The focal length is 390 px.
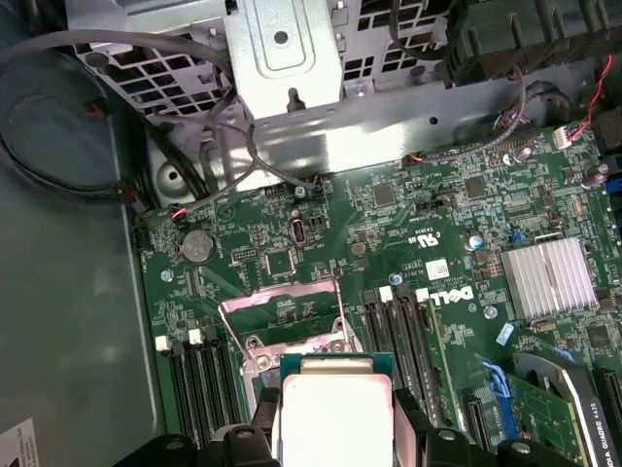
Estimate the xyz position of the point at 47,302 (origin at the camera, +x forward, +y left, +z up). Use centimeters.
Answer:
(16.2, 11.2, -2.7)

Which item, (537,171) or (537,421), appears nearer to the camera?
(537,421)

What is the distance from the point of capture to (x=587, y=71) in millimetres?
255

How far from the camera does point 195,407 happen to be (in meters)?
0.234

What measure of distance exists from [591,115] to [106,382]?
0.326m

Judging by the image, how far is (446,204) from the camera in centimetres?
24.4

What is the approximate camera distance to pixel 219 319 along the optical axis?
242mm

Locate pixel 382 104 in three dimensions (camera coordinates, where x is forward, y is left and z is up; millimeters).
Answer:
(268, -50, 93)

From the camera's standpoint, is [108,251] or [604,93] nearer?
[108,251]

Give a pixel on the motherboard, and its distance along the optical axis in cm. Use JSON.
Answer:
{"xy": [389, 233], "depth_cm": 24.5}

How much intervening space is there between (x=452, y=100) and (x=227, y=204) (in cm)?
17.0

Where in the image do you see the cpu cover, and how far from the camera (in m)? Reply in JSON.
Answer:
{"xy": [304, 290], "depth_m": 0.235}

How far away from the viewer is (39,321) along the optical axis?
0.156 m

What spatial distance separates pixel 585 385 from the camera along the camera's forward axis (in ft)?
0.546

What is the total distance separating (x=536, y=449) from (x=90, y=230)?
0.706 feet

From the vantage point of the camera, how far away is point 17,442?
13.4 cm

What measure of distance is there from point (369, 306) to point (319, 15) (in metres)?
0.158

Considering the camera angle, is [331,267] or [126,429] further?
[331,267]

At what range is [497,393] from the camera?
0.737ft
